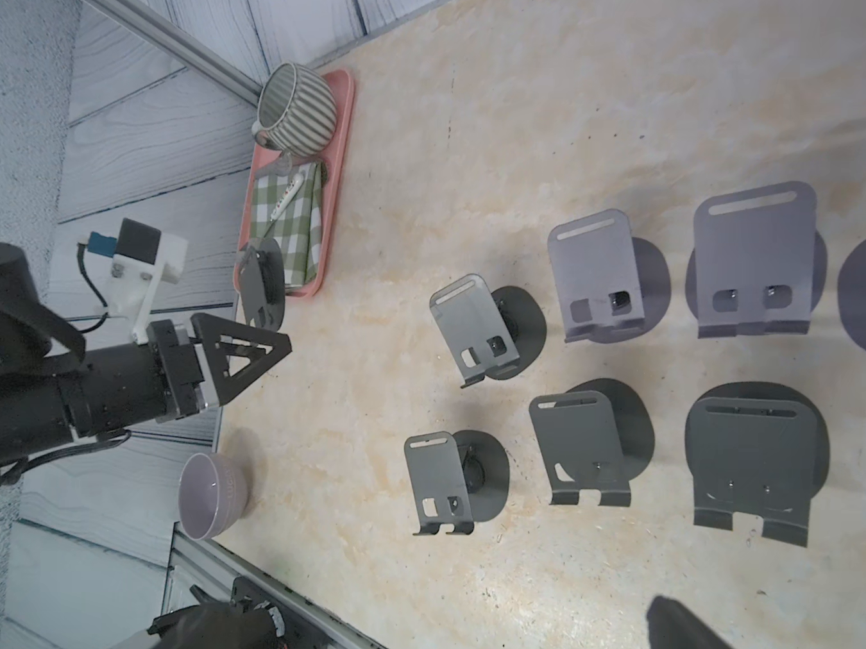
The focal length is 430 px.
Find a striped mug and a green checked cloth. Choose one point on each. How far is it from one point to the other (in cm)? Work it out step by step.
Striped mug: at (294, 125), depth ≈ 56.0 cm
Green checked cloth: at (294, 229), depth ≈ 61.4 cm
Offset in the image plane ≈ 11.3 cm
Depth offset = 61.4 - 56.0 = 5.4 cm
Straight-line distance = √(offset in the image plane² + depth offset²) = √(11.3² + 5.4²) = 12.5 cm
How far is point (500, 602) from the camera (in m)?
0.401
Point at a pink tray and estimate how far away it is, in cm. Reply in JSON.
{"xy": [342, 85], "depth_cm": 59.4}
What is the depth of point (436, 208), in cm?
49.0
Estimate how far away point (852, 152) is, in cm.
28.5
